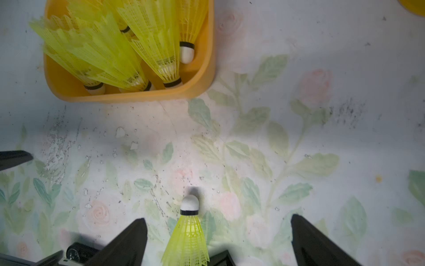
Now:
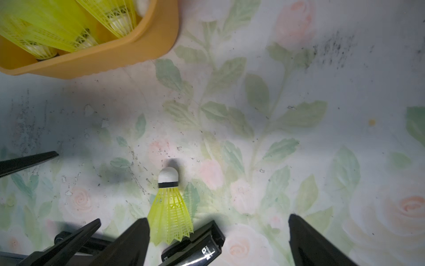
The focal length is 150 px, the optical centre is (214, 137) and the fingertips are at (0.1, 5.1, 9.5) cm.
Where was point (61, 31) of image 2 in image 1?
[119, 74]
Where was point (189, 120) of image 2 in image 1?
[213, 154]
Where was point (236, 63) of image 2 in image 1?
[261, 111]
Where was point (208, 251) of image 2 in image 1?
out of view
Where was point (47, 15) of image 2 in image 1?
[112, 63]
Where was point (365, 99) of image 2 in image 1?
[373, 158]
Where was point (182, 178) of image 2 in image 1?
[201, 206]
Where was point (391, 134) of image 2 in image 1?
[395, 191]
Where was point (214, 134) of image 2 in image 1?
[236, 170]
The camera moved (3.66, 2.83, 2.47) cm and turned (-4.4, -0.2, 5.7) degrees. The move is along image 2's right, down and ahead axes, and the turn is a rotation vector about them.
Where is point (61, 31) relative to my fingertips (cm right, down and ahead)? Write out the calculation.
Same point in image 1: (119, 74)
Lens distortion: small
Without the rotation = (119, 74) rotated by (4.4, 0.2, -5.7) degrees = (110, 70)
Shift in x = 110 - 61 = 49 px
Pixels from centre = 110 - 214 = -104 px
Depth = (focal length × move right - pixels from centre × move ahead) / shift = (150 × 3.66 - (-104) × 2.47) / 49 = (549 - (-256.88)) / 49 = 805.88 / 49 = 16.4 cm
Right of the camera ≈ -16.7 cm
Down from the camera ≈ -10.9 cm
Offset = (right, down, depth) - fingertips = (-16.7, -10.9, 16.4) - (0.1, 5.1, 9.5) = (-16.8, -16.0, 6.9) cm
Between the fingers? no
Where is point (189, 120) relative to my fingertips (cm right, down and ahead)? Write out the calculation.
Same point in image 1: (213, 154)
Lens distortion: small
Without the rotation = (213, 154) rotated by (4.4, 0.2, -5.7) degrees = (215, 142)
Shift in x = 215 - 189 = 26 px
Pixels from centre = 215 - 214 = 1 px
Depth = (focal length × move right - pixels from centre × move ahead) / shift = (150 × 3.66 - 1 × 2.47) / 26 = (549 - 2.47) / 26 = 546.53 / 26 = 21.0 cm
Right of the camera ≈ -3.5 cm
Down from the camera ≈ -2.2 cm
Offset = (right, down, depth) - fingertips = (-3.5, -2.2, 21.0) - (0.1, 5.1, 9.5) = (-3.6, -7.3, 11.5) cm
Between the fingers? no
